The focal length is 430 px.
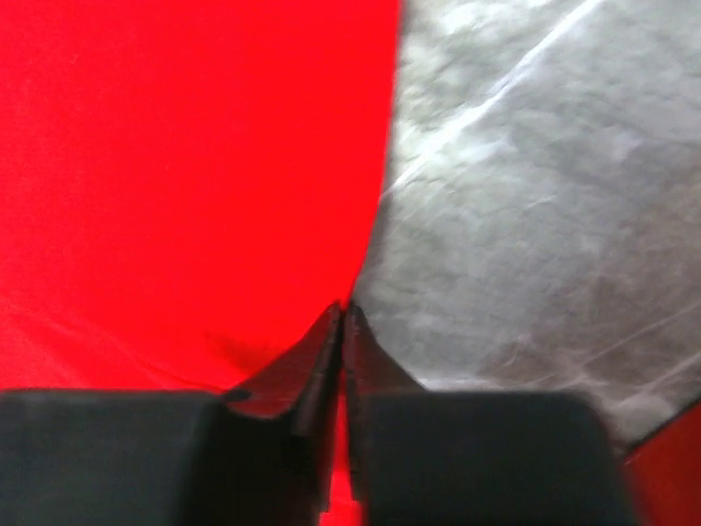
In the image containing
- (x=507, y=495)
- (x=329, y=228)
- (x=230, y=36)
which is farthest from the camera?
(x=329, y=228)

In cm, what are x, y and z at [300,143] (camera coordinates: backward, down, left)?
(-12.4, -3.4, 1.4)

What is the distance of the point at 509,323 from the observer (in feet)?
0.480

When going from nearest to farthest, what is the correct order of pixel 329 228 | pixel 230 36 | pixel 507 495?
pixel 507 495 < pixel 230 36 < pixel 329 228

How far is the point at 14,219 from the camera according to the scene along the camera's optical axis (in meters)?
0.144

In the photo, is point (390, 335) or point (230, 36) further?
point (390, 335)

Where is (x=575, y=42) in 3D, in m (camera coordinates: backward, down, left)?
(-0.108, -0.056, -0.057)

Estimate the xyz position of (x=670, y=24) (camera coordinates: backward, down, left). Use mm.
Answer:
(-104, -59, -79)

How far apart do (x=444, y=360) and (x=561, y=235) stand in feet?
0.193

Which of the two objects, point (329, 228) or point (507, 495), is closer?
point (507, 495)

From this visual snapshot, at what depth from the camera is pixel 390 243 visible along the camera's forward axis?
137mm

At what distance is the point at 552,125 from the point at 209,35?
0.311 ft

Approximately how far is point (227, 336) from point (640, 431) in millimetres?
158

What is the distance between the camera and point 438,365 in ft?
0.515

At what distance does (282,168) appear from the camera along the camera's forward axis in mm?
127

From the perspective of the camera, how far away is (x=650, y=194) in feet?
0.401

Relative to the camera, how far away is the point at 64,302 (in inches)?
6.10

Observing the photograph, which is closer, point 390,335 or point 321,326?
point 321,326

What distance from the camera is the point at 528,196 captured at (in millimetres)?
126

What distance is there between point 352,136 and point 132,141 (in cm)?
6.5

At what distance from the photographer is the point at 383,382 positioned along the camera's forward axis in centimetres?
8.2

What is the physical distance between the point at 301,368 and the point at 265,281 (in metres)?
0.060
